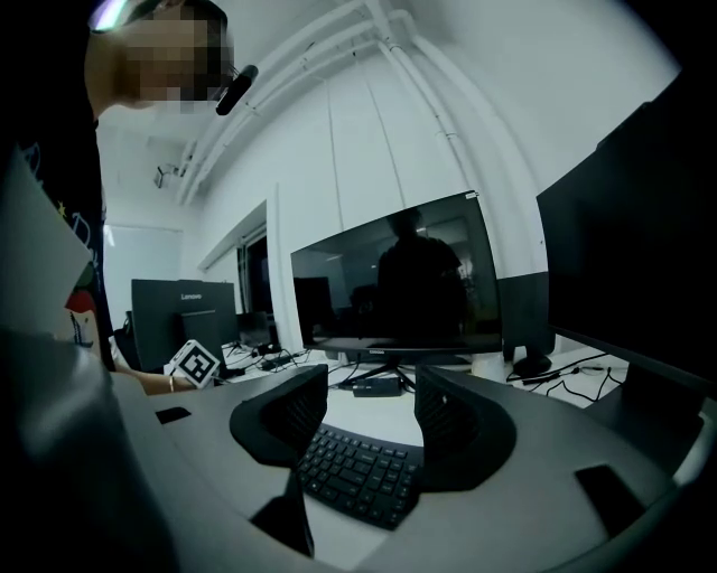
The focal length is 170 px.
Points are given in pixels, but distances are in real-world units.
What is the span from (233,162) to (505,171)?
8.130 feet

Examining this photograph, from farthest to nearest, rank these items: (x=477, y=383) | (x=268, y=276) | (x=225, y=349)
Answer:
(x=268, y=276), (x=225, y=349), (x=477, y=383)

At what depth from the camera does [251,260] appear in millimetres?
1475

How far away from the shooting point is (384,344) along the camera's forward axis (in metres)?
0.43

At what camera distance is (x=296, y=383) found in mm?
69

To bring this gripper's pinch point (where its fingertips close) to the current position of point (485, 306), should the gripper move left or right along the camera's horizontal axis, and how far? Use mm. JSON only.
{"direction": "right", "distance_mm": 262}

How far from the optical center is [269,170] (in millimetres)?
1041

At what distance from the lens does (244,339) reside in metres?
1.02

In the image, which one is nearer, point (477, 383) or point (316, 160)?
point (477, 383)

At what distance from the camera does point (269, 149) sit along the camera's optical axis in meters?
1.07

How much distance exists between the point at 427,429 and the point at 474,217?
390mm

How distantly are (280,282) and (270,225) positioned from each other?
1.278ft

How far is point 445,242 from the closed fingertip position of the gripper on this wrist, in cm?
34.2

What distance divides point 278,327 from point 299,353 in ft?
0.91

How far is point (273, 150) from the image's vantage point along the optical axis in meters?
1.03

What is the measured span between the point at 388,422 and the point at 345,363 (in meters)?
0.34

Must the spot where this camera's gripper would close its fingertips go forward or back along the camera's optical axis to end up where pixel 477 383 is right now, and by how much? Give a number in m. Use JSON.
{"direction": "back", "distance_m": 0.046}

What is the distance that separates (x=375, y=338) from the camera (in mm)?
447

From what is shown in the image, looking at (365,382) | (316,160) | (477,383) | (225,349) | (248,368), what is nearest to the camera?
(477,383)

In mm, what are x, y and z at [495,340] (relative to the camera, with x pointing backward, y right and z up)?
(-303, 280, -119)

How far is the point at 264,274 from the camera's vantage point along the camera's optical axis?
54.13 inches

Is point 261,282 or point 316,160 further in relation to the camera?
point 261,282

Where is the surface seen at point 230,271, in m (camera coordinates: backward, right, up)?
(-1.606, -1.519, 0.159)

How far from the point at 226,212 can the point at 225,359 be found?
4.798ft

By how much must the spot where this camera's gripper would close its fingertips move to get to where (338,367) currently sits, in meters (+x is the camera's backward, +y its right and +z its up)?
(-0.498, -0.094, -0.260)

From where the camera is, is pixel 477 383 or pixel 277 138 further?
pixel 277 138

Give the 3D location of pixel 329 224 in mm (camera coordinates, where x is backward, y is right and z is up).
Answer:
(-794, -174, 300)
